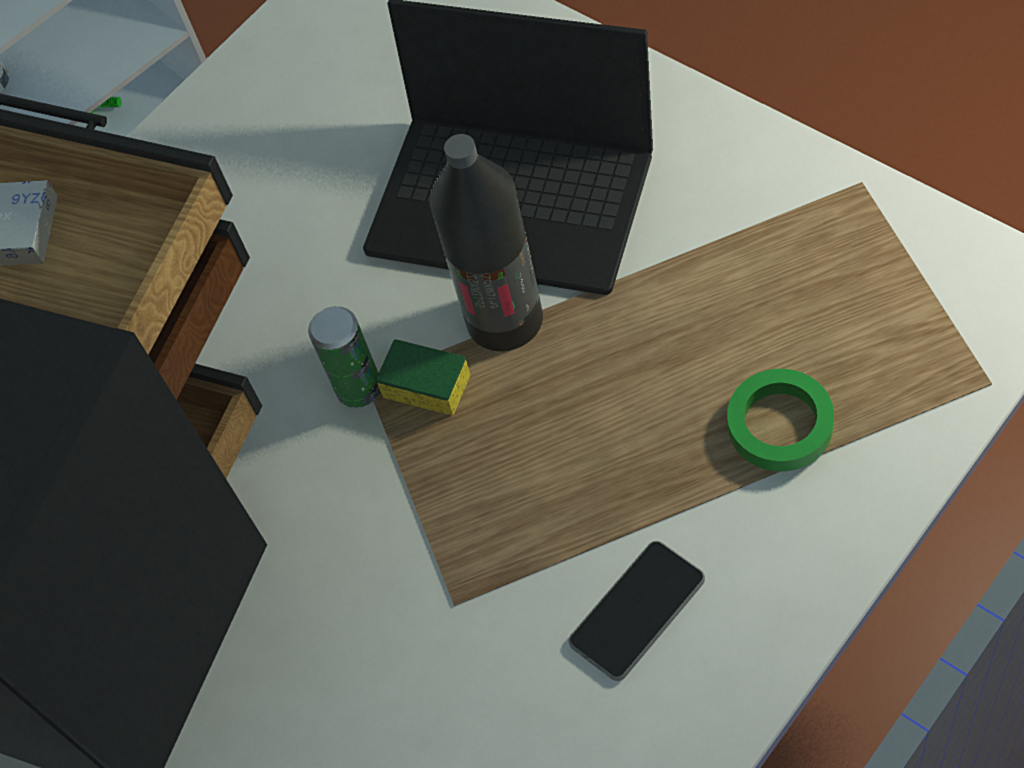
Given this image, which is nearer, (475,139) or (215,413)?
(215,413)

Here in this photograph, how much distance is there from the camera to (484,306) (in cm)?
176.6

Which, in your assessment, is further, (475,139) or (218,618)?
(475,139)

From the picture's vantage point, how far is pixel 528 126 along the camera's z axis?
1.965m

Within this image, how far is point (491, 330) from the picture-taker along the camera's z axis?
5.930ft

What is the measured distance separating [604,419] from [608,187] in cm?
30.2

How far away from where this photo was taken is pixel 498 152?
1.970 m

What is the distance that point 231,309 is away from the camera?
1928 mm

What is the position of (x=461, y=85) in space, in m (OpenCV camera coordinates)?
(-0.059, -0.351, 1.942)

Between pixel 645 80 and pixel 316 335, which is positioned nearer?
pixel 316 335

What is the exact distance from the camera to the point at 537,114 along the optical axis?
194.4cm

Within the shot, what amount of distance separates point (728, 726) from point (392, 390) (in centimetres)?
51.4

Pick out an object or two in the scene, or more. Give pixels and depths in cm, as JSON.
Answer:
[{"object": "laptop", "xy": [528, 124], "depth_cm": 196.2}]

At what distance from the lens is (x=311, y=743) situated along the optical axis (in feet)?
5.403

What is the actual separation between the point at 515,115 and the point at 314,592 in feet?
2.029

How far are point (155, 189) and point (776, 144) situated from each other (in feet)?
2.477

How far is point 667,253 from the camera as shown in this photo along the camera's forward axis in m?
1.883

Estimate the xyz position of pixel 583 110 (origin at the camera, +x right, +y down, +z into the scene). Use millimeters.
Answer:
(83, -317, 1916)
